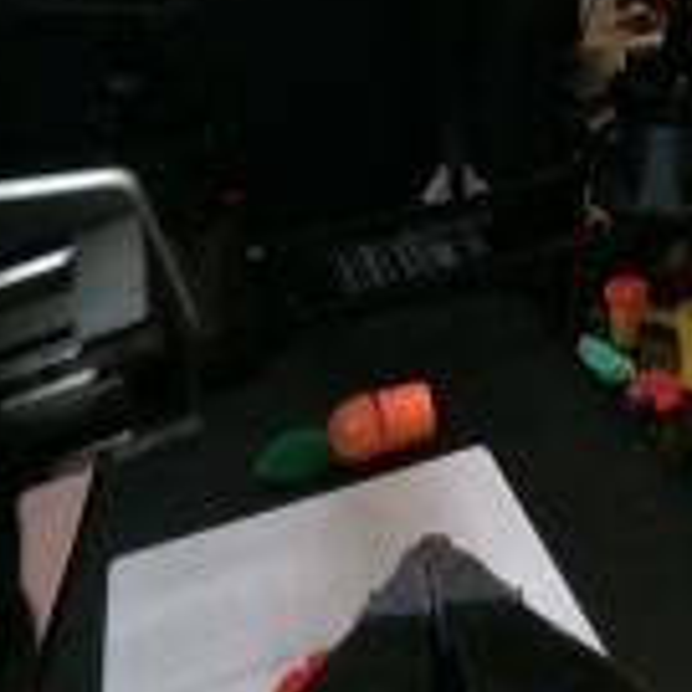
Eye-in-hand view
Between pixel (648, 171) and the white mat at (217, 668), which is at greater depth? Pixel (648, 171)
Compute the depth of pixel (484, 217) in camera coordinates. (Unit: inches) 36.3 inches
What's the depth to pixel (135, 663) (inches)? 17.5 inches
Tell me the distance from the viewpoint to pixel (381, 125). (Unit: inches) 36.3 inches
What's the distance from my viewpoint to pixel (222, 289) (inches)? 27.4 inches
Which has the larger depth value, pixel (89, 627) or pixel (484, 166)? Pixel (484, 166)
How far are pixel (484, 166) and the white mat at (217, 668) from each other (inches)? 25.3 inches
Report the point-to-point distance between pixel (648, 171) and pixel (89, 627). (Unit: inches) 24.4 inches
